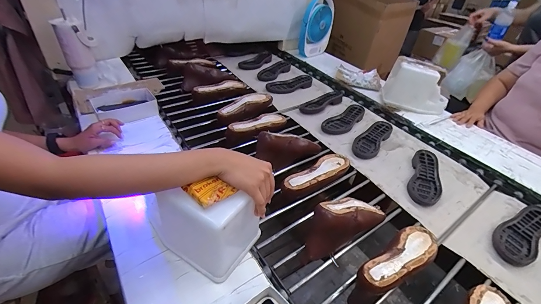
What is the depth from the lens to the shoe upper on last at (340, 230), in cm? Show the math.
Edges: (301, 262), (383, 211)
Actual span across the line of sight ≈ 22.4 cm
Span in pixels = sqrt((383 - 301)^2 + (262 - 211)^2) = 97 px
Focal length ≈ 280 px
Distance = focal length * actual span / span in pixels = 280 * 22.4 / 97 = 64.7 cm
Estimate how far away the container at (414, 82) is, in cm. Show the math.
Edges: (387, 77), (447, 104)
Actual span across the line of sight ≈ 27.0 cm
Span in pixels = sqrt((447 - 387)^2 + (104 - 77)^2) = 66 px
Distance = focal length * actual span / span in pixels = 280 * 27.0 / 66 = 114.5 cm
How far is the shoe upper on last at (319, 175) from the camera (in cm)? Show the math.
Edges: (282, 194), (347, 158)
Actual span across the line of sight ≈ 20.9 cm
Span in pixels = sqrt((347 - 282)^2 + (194 - 158)^2) = 74 px
Distance = focal length * actual span / span in pixels = 280 * 20.9 / 74 = 79.1 cm
